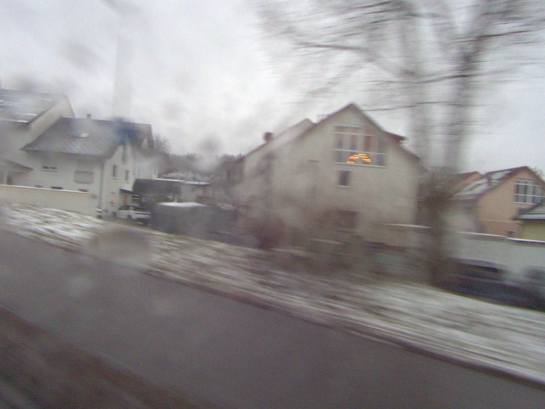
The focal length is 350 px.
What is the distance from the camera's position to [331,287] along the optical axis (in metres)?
6.42

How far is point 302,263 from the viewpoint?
704 cm

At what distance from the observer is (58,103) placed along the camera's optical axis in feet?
119

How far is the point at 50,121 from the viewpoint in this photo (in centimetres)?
3500

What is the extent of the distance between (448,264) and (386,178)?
19080 mm

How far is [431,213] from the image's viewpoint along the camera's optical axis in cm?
944

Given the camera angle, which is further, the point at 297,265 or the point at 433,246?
the point at 433,246

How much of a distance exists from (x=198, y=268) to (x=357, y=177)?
21438 millimetres

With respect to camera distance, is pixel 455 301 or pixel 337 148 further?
pixel 337 148

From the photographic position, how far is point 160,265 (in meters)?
7.36

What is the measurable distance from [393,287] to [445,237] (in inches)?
76.9

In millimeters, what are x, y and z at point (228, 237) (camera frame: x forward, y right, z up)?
(10943, -1382, -1013)

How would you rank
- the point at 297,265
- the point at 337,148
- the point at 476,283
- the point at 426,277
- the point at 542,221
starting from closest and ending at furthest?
the point at 297,265
the point at 426,277
the point at 476,283
the point at 337,148
the point at 542,221

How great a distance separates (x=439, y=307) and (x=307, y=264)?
8.68ft

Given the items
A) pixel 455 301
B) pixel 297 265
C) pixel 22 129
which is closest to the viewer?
pixel 455 301

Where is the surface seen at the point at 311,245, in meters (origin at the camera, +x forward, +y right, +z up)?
(7.01, 0.76, -0.78)

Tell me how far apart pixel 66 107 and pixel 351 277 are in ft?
136

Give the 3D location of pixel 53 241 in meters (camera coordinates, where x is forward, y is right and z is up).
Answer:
(7.93, -5.15, -0.85)

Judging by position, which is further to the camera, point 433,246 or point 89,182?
point 89,182

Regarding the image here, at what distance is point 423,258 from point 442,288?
83cm

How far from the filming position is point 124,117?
711 cm

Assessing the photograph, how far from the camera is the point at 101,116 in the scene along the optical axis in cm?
673

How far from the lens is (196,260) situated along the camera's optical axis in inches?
300
